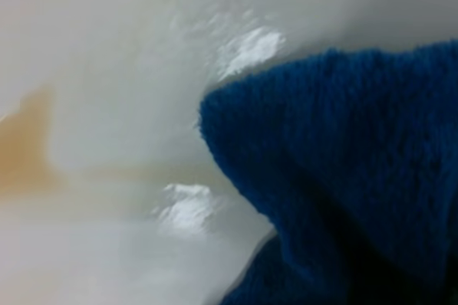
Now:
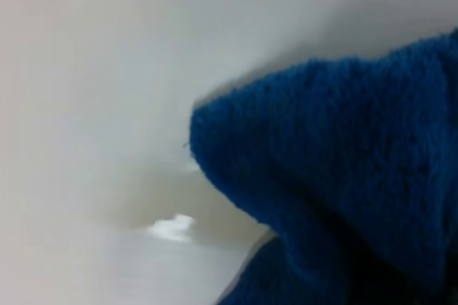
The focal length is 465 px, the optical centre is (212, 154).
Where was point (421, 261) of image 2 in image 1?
on the gripper
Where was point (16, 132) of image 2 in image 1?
out of view
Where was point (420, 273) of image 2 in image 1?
on the gripper
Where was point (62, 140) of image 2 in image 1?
out of view
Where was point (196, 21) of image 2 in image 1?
[16, 14]
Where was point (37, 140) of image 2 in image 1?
out of view
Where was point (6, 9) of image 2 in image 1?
out of view
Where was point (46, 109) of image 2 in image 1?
out of view
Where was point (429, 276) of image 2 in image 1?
on the gripper
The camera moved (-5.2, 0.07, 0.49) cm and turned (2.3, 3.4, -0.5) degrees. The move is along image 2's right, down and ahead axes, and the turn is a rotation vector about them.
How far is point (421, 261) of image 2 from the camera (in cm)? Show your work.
In image 1: it moves with the camera, so can't triangulate
Estimated depth: about 10.3 cm
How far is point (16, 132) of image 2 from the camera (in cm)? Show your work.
In image 1: out of view, so can't triangulate
Estimated depth: about 11.7 cm
